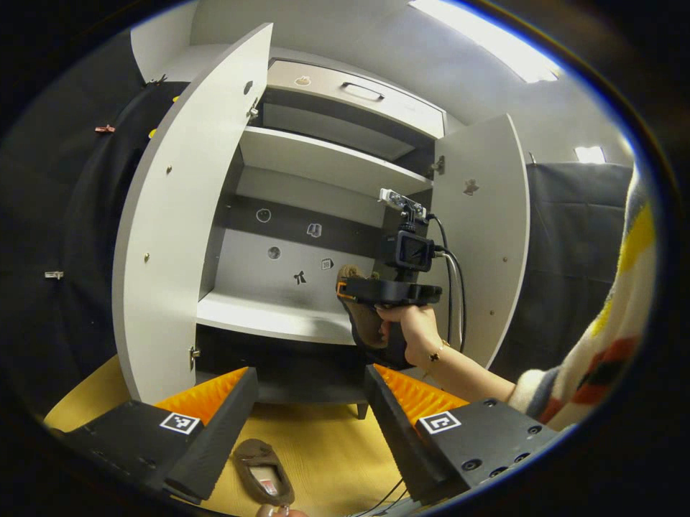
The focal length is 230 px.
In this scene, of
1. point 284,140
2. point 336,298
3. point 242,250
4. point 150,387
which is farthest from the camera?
point 336,298

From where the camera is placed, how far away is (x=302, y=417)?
49.6 centimetres

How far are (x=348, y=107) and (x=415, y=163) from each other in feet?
0.938

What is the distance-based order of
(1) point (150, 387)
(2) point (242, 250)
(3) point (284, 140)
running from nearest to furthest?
(1) point (150, 387) < (3) point (284, 140) < (2) point (242, 250)

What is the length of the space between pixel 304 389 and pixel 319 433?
16.4 centimetres

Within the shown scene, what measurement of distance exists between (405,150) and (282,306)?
68.8cm

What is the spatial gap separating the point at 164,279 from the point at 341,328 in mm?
421

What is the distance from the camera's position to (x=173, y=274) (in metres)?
0.239

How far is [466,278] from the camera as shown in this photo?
38.8 centimetres

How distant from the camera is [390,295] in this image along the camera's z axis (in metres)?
0.283

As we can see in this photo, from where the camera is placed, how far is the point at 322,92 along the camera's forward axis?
0.436 metres

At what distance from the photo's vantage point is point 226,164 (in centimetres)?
34.6

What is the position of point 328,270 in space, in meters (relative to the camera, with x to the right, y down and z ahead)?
(-0.054, 0.044, 0.740)

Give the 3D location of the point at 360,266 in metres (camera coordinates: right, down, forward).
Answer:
(0.053, 0.031, 0.772)

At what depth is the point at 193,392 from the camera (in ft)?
0.280

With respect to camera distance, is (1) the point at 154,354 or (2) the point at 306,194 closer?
(1) the point at 154,354

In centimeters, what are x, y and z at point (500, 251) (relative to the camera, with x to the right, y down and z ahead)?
(26.7, -1.4, 32.6)

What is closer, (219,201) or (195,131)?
(195,131)

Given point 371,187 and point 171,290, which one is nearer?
point 171,290

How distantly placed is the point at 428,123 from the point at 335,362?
2.928ft

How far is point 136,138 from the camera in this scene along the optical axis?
54.7 centimetres

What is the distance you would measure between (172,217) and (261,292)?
1.696 ft

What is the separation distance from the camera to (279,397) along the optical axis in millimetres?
429
